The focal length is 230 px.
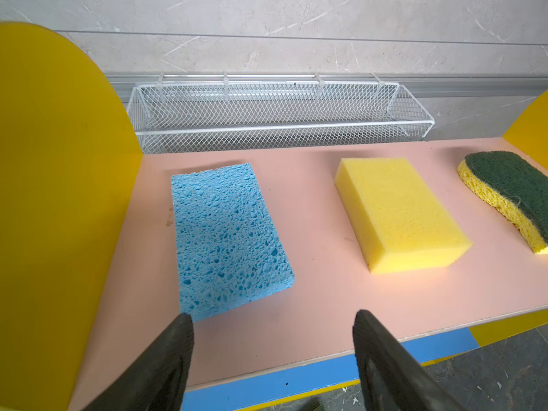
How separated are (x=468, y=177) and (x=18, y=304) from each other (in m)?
0.356

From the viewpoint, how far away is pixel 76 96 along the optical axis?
5.63 inches

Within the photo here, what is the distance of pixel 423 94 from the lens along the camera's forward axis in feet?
1.367

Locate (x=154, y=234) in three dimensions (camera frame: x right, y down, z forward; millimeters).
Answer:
(-95, 21, 185)

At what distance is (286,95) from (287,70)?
0.034 meters

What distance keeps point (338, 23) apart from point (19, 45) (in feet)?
1.148

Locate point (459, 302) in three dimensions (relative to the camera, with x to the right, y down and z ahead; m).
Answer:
(0.135, 0.066, 0.171)

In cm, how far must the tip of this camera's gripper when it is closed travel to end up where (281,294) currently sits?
6.9

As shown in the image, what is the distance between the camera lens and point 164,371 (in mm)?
76

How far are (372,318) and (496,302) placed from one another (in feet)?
0.513

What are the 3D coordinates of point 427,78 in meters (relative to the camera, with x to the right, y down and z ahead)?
(0.275, -0.213, 0.403)

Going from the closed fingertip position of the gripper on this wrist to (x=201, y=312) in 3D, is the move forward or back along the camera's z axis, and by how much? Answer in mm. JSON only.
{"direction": "forward", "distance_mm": 45}

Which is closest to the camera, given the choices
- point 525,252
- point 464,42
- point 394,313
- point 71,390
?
point 71,390

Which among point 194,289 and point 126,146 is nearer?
point 194,289

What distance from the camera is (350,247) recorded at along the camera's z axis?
19.2cm

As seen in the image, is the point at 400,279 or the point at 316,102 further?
the point at 316,102

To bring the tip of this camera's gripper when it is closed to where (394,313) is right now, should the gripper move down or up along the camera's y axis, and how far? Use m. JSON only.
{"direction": "down", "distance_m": 0.023}

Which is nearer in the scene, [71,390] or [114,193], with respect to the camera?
[71,390]

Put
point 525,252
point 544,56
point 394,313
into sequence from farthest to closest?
point 544,56, point 525,252, point 394,313

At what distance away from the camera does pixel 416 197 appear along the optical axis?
0.193 metres

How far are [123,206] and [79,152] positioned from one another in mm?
58

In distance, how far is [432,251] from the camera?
165 mm

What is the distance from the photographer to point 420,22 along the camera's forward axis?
0.344m

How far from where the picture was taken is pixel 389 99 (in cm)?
40.8

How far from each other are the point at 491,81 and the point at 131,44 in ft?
1.997

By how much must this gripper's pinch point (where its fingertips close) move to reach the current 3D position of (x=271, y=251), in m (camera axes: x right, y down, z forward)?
(-0.002, -0.016, 0.070)

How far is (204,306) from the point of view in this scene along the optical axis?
0.470 ft
